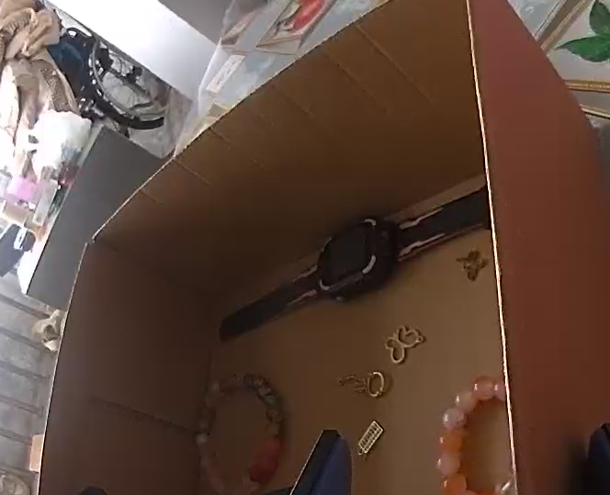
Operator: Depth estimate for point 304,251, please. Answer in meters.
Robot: 0.370 meters
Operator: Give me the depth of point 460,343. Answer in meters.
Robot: 0.257 meters
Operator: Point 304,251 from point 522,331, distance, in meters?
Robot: 0.260 meters
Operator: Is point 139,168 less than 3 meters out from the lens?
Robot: Yes
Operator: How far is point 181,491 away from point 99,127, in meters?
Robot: 1.551 meters
